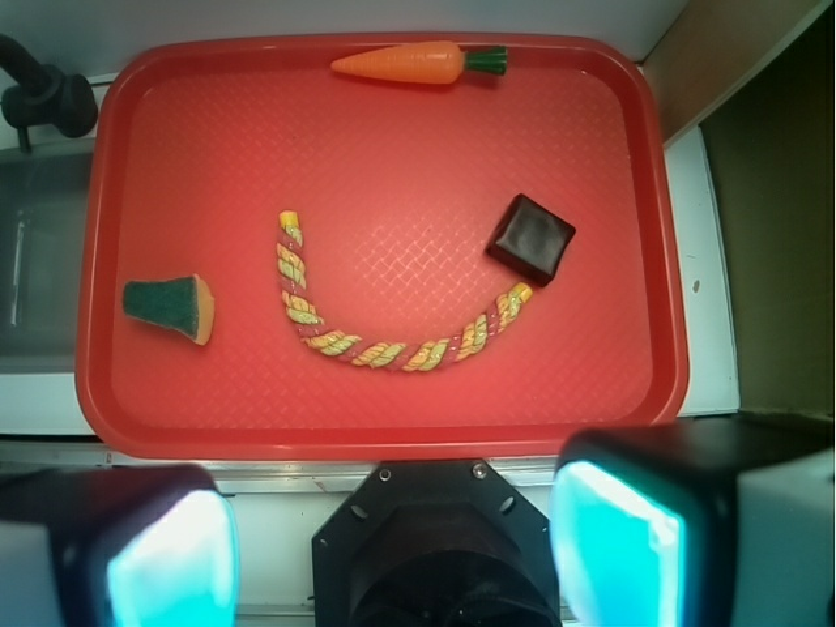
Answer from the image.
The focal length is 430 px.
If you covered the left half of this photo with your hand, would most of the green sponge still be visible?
no
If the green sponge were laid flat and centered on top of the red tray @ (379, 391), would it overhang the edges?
no
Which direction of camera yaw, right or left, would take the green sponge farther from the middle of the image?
right
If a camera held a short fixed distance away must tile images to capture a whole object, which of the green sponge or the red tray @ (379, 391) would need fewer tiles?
the green sponge
